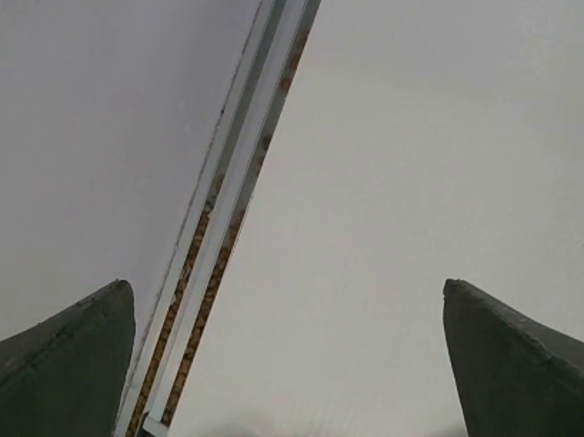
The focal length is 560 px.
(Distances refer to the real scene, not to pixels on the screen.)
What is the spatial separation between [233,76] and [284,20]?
2.26 inches

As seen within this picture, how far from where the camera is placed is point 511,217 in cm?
28.6

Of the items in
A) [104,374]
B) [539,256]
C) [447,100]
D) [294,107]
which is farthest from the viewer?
[294,107]

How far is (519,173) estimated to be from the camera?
286mm

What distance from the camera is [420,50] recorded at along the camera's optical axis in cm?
30.9

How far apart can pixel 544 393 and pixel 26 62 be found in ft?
0.82

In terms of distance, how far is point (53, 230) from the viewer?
0.31 meters

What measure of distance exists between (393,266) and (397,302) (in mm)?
20

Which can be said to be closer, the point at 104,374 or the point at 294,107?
the point at 104,374

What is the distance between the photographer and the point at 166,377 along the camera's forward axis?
37.2 centimetres

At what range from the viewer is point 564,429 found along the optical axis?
82 mm

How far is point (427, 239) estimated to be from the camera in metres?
0.30

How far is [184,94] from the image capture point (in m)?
0.36

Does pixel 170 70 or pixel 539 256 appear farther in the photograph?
pixel 170 70

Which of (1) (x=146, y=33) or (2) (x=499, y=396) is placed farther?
(1) (x=146, y=33)

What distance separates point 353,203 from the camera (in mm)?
319

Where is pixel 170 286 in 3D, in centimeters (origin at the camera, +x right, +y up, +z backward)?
(-8.6, -4.8, -39.4)

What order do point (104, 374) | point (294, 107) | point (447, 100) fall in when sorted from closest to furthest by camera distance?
point (104, 374) → point (447, 100) → point (294, 107)

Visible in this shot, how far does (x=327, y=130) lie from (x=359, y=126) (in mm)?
20

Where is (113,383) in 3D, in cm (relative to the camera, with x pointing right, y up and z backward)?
(-4.2, -3.9, -13.1)

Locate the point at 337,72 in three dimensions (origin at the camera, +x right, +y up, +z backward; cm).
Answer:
(2.7, 8.6, -32.8)

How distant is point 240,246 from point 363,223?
8.0 cm

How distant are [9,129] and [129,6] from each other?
0.297 ft
